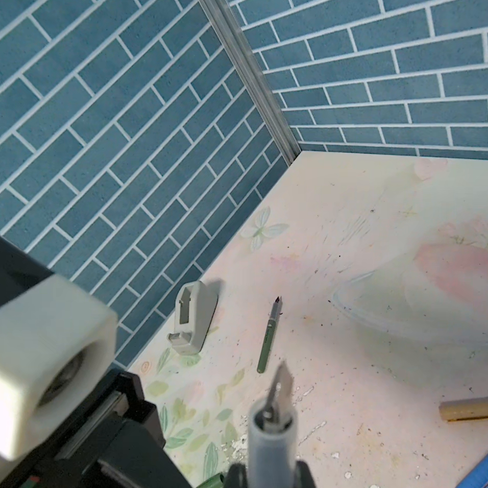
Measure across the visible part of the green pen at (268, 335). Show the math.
Physical size: about 12.0 cm
Opposite edges: (260, 373), (278, 297)
Size in pixels = sqrt((278 - 260)^2 + (373 - 297)^2) = 78 px
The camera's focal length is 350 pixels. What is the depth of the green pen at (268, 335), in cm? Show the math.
Distance from the camera = focal length * physical size / size in pixels = 350 * 12.0 / 78 = 53.8 cm
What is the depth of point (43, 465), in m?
0.124
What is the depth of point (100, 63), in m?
0.570
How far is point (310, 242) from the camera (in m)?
0.624
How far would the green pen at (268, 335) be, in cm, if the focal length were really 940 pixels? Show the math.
Distance from the camera = focal length * physical size / size in pixels = 940 * 12.0 / 78 = 144.6 cm
